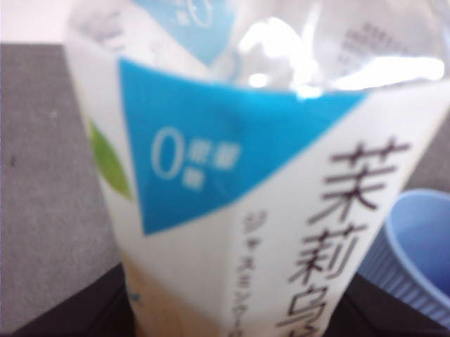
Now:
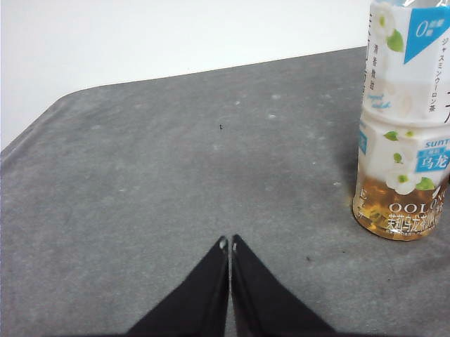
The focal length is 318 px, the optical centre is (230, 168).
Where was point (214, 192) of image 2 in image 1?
out of view
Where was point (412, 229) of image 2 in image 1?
out of view
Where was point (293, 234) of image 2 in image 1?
out of view
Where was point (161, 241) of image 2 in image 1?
out of view
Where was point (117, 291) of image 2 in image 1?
out of view
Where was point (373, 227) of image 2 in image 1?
out of view
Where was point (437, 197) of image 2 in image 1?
out of view
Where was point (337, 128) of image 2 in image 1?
hidden
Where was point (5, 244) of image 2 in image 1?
out of view
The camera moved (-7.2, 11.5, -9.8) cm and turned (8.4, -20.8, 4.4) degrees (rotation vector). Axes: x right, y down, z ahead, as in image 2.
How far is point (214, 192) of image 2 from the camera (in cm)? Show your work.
Same point in image 1: out of view, so can't triangulate
Estimated depth ≈ 33.4 cm
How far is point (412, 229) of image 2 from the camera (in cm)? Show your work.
Same point in image 1: out of view, so can't triangulate
Estimated depth ≈ 24.1 cm
